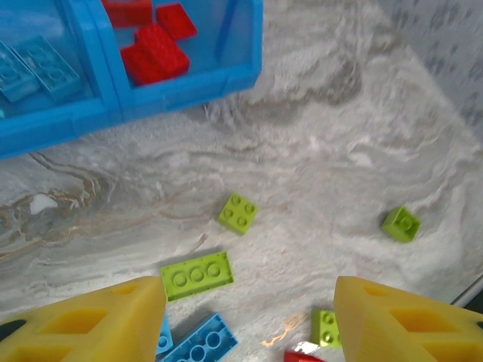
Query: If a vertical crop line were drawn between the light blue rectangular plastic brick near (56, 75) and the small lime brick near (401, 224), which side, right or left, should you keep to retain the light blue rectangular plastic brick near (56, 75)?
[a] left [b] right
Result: a
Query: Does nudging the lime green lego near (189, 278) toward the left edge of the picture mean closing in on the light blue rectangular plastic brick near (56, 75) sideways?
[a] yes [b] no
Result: a
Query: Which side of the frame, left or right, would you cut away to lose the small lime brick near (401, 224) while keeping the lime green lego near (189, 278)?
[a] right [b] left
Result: a
